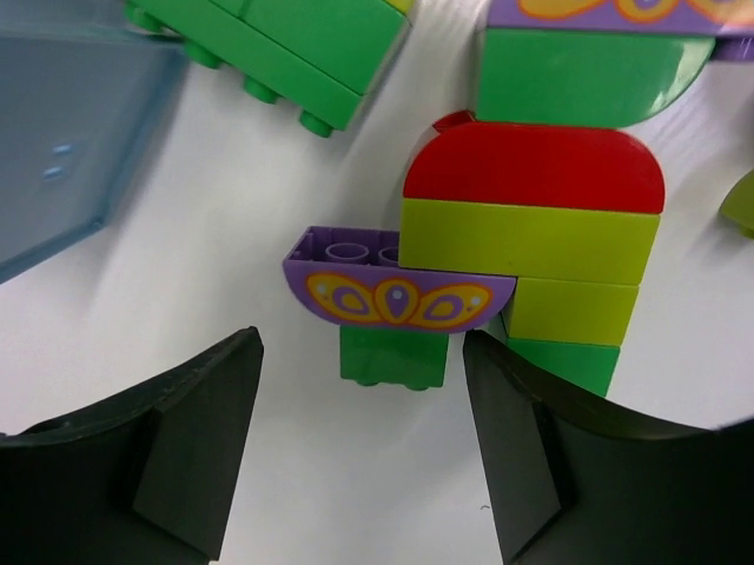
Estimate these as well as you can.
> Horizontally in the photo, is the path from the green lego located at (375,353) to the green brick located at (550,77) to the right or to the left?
Right
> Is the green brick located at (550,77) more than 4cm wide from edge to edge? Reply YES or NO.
NO
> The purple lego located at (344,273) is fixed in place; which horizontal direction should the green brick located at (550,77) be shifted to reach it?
Left
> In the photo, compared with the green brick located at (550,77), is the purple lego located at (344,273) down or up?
Down
